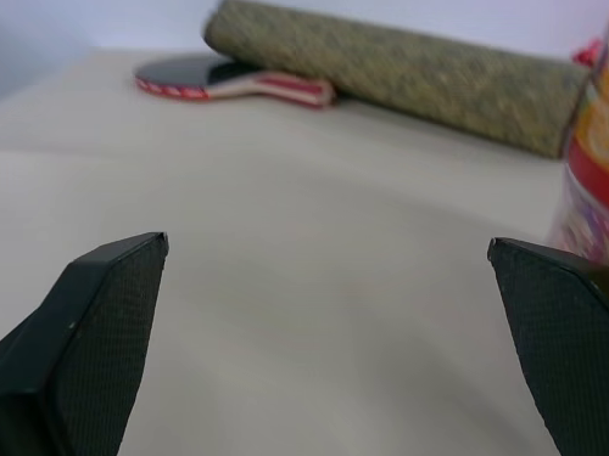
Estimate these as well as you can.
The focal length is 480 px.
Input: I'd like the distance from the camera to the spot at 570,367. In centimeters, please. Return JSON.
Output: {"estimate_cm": 7.5}
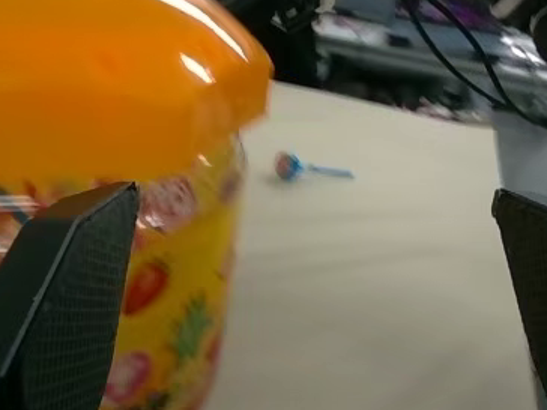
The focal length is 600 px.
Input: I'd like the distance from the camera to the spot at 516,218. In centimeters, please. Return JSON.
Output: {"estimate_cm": 9.9}
